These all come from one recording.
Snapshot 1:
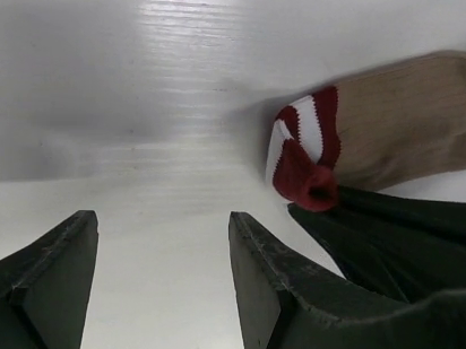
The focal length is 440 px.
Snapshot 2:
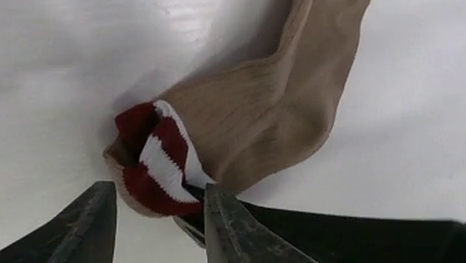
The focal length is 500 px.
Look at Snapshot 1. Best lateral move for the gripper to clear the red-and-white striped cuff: left.
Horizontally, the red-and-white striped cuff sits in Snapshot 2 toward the left.
